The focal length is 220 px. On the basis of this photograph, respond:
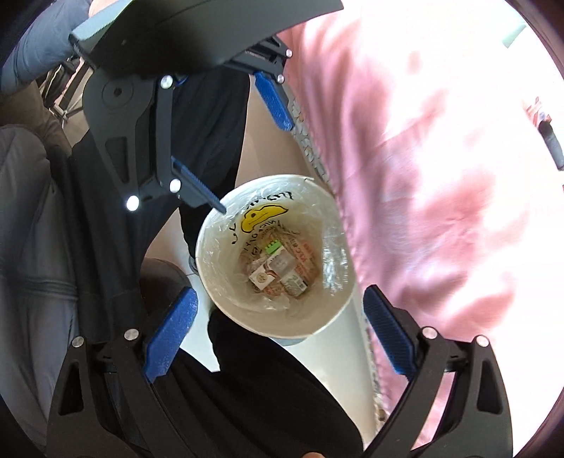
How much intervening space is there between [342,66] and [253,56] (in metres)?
0.073

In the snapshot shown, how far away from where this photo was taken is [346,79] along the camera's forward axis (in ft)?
0.444

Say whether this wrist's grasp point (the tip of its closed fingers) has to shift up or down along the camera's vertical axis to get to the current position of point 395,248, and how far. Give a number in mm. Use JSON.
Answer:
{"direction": "up", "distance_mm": 24}

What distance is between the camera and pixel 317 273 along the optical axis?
0.532m

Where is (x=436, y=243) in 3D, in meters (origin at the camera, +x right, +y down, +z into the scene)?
(0.098, 0.008, 0.109)

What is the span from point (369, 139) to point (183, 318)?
16.3cm

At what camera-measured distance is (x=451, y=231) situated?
0.330 feet

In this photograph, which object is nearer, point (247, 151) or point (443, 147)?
point (443, 147)

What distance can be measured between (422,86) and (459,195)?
0.253 feet

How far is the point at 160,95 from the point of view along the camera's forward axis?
0.267 ft

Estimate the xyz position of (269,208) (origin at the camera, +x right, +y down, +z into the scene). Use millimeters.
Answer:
(-19, -43, 409)

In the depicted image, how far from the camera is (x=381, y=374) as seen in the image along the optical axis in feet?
0.566

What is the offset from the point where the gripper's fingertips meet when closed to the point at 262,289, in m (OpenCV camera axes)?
(-0.042, 0.109, 0.395)

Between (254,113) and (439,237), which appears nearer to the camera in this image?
(439,237)

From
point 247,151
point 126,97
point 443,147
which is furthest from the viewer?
point 247,151

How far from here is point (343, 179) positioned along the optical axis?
18.4 centimetres

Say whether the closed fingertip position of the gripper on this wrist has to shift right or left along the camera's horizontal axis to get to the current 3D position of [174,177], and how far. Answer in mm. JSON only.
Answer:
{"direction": "left", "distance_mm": 62}

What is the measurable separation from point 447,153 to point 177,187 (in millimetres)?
167

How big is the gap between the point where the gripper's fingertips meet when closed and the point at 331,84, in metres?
0.169

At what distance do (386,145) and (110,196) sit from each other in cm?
26.0

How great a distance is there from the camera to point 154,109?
85 mm

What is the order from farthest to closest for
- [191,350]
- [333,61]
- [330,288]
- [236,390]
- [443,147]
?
[191,350] → [330,288] → [236,390] → [333,61] → [443,147]

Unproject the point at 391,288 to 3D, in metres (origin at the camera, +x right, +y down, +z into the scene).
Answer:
(0.091, 0.047, 0.156)

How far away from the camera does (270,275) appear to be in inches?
20.86

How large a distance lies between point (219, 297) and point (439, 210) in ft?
0.948

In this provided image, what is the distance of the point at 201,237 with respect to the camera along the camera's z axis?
12.32 inches
